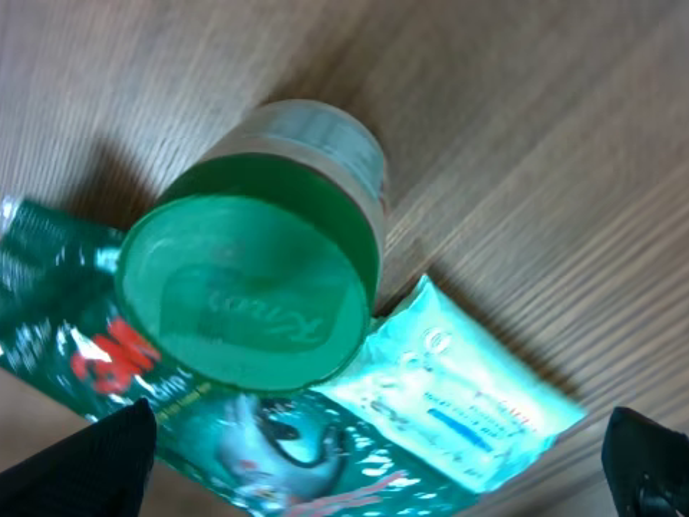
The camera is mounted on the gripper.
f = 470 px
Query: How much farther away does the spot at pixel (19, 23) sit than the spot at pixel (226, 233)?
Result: 2.6 in
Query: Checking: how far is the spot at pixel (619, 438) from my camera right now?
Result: 3.3 in
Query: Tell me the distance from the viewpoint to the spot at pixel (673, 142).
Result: 6.4 in
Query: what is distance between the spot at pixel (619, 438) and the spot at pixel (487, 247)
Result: 4.7 in
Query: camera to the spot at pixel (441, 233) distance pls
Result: 7.8 in
